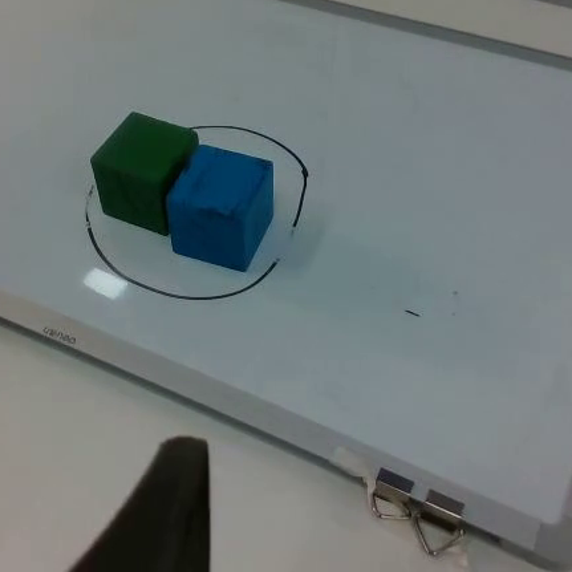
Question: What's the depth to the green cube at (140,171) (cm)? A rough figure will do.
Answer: About 48 cm.

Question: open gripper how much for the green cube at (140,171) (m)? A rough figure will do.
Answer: About 0.05 m.

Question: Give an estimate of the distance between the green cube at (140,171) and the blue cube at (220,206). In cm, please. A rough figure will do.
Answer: About 6 cm.

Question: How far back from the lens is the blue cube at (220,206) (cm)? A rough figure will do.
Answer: About 45 cm.

